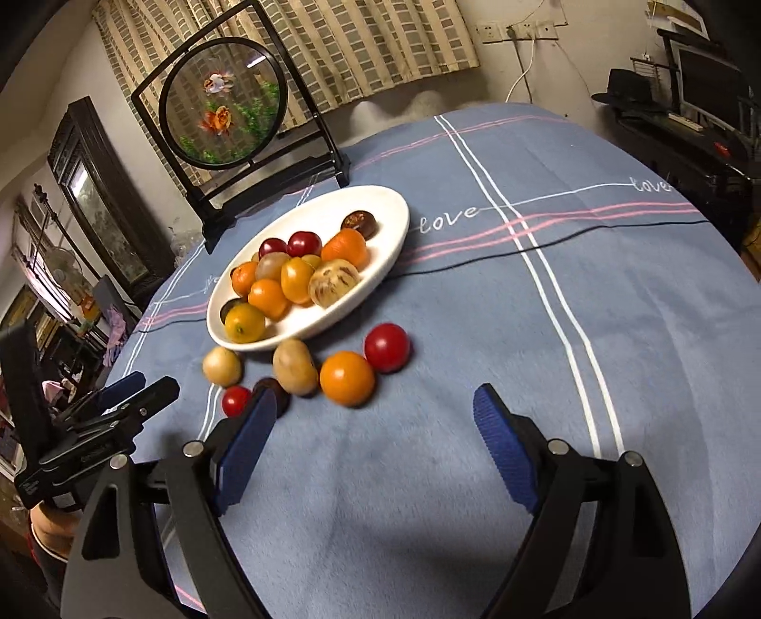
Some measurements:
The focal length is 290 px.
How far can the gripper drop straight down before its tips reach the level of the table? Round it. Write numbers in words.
five centimetres
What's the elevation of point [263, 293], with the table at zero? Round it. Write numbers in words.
three centimetres
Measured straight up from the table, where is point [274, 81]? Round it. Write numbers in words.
twenty-three centimetres
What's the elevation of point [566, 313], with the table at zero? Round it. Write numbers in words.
zero centimetres
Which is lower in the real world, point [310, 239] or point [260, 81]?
point [310, 239]
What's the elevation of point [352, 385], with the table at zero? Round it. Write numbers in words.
two centimetres
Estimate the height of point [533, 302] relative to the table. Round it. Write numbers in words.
zero centimetres
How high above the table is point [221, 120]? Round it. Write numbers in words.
twenty-two centimetres
